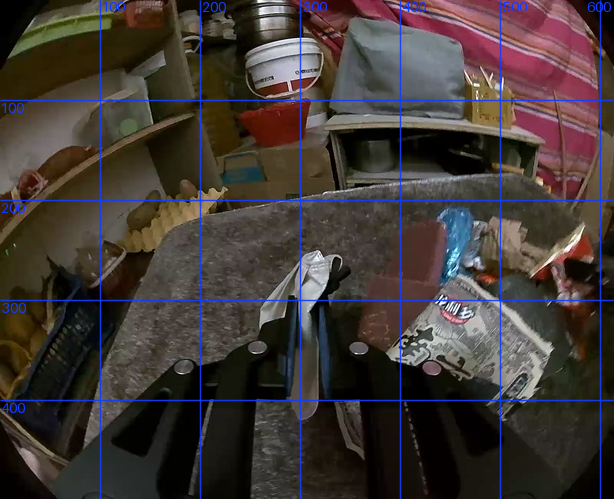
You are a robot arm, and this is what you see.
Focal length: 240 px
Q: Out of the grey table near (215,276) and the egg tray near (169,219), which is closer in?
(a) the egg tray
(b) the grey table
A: (b)
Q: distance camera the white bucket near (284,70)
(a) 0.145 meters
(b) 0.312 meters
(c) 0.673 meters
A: (c)
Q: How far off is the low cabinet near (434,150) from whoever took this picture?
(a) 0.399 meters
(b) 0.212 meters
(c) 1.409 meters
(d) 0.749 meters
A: (d)
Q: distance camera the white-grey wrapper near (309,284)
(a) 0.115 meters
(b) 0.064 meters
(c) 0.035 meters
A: (a)
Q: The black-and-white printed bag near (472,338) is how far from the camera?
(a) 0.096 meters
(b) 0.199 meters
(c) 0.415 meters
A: (a)
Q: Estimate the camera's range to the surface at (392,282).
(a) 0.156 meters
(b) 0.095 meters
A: (a)
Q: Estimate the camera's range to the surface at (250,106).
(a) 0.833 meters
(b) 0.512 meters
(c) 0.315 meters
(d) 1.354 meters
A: (a)
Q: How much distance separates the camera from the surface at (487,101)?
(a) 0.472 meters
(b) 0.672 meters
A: (a)
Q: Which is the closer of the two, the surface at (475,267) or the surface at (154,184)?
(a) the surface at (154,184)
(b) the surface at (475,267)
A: (b)
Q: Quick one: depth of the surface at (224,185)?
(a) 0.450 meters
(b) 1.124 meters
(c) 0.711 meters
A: (c)
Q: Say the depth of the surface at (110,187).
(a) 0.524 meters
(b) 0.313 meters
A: (a)
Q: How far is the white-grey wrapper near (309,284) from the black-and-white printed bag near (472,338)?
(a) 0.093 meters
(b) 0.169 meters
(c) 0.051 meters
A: (a)
